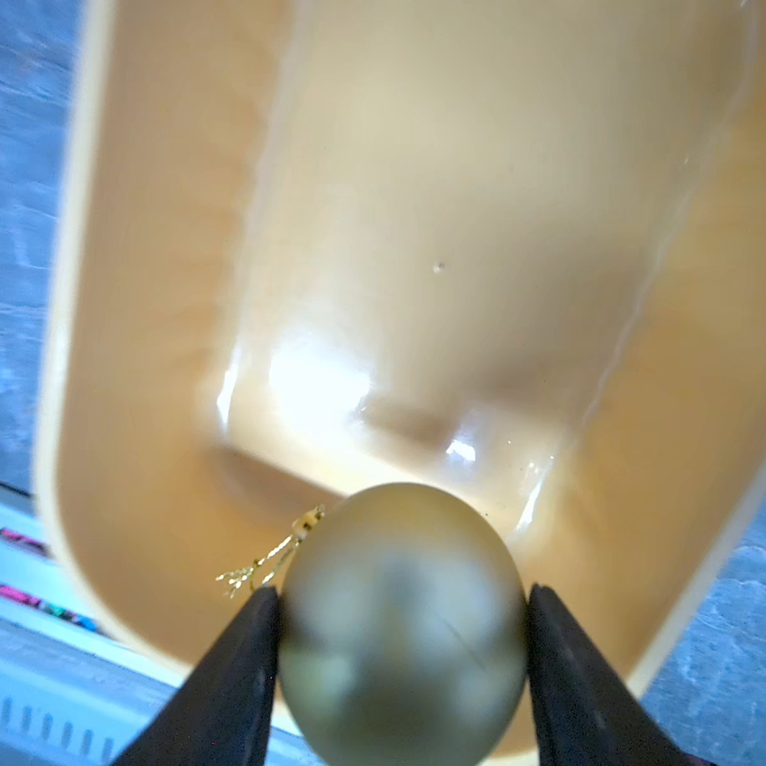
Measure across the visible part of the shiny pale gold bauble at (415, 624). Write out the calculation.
Real span ≈ 4.8 cm
Edge pixels: (283, 624), (524, 624)
Span in pixels = 524 - 283 = 241 px
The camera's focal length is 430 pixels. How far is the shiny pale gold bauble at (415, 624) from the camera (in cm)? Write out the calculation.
Distance = focal length · real span / span in pixels = 430 · 4.8 / 241 = 8.6 cm
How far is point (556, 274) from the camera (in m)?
0.149
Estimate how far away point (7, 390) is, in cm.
17.8
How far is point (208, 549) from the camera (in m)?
0.148
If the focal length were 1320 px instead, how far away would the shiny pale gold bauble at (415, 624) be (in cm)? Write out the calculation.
Distance = focal length · real span / span in pixels = 1320 · 4.8 / 241 = 26.3 cm
